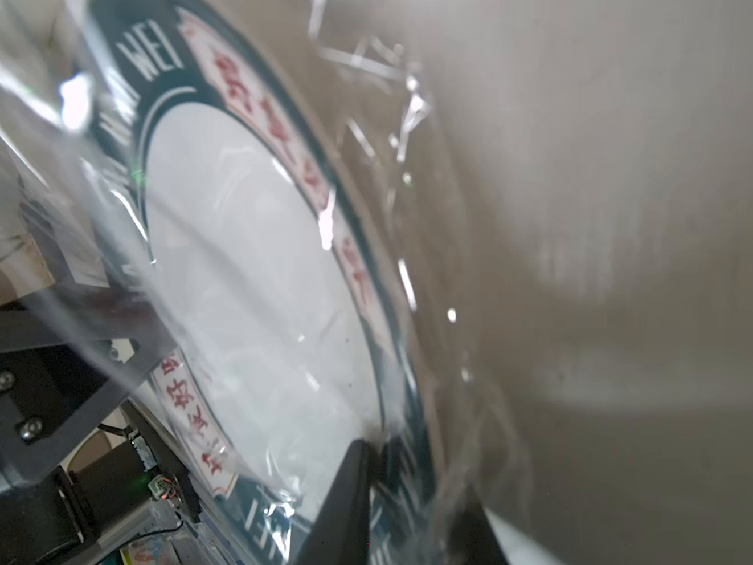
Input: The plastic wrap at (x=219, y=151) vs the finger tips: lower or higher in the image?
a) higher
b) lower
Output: a) higher
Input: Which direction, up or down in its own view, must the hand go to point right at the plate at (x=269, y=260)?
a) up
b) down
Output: a) up
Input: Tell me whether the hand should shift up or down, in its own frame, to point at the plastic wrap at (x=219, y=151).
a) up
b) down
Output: a) up
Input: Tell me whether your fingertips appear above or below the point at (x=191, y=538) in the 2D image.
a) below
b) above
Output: b) above
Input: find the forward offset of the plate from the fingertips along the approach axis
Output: 2.2 centimetres
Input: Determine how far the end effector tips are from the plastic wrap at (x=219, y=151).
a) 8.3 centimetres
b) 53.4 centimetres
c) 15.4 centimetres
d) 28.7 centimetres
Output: a) 8.3 centimetres
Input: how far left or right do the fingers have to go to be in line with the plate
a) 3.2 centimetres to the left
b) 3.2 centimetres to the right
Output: a) 3.2 centimetres to the left
